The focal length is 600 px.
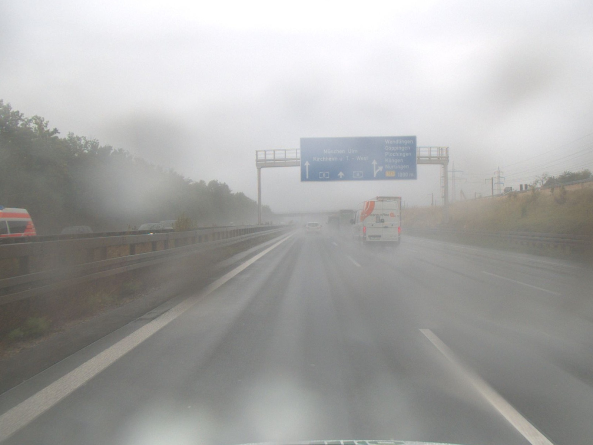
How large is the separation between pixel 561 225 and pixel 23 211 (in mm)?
30684

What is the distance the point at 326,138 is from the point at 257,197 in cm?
994

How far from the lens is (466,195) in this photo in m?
65.1

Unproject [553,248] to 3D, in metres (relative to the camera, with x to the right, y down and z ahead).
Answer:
(13.18, 1.26, 30.09)

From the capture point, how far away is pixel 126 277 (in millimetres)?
12724

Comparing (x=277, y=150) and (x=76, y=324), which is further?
(x=277, y=150)

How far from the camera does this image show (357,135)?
2612 inches

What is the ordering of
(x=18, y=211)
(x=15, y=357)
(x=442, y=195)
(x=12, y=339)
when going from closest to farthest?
(x=15, y=357), (x=12, y=339), (x=18, y=211), (x=442, y=195)

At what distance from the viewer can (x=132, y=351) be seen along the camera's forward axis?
23.4 ft

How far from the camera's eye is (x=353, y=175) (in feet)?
219

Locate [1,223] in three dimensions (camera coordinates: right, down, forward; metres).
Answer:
(-13.40, 0.01, 27.88)

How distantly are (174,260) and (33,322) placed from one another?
9340mm

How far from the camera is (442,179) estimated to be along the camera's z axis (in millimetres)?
65540

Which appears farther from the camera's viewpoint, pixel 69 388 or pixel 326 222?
pixel 326 222

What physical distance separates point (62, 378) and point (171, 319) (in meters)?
3.42

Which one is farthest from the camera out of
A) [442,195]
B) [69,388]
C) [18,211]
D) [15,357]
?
[442,195]

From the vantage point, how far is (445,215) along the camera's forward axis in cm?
6572

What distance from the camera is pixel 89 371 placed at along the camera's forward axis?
610cm

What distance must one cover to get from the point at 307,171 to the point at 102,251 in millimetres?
54729

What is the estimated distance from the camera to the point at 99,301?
10119 mm

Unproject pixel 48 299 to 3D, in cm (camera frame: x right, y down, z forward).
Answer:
(-368, 109, 907)

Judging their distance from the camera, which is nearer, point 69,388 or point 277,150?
point 69,388

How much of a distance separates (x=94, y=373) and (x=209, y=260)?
1571 centimetres
